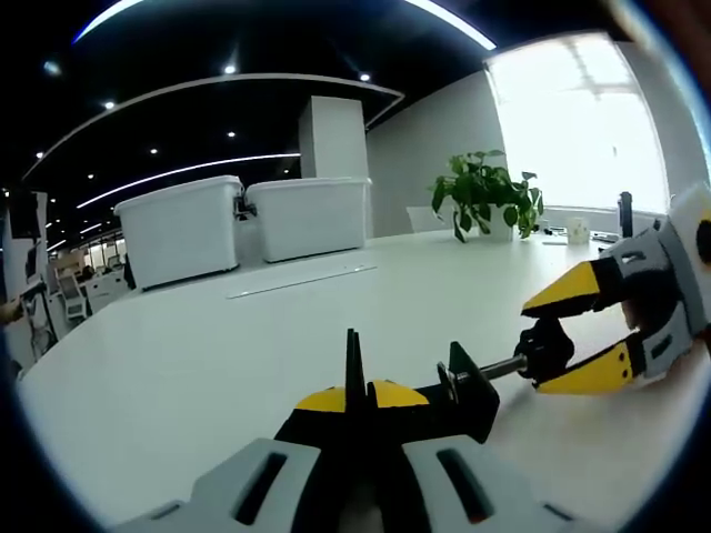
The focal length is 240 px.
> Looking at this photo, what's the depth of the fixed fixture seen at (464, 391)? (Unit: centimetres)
8.3 cm
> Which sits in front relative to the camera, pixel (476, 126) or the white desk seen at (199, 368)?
the white desk seen at (199, 368)
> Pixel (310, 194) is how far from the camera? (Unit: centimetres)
68.1 cm
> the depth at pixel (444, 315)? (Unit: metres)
0.230 m
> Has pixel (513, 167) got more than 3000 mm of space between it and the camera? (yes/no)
no
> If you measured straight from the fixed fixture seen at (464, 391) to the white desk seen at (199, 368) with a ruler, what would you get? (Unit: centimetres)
20.2 cm
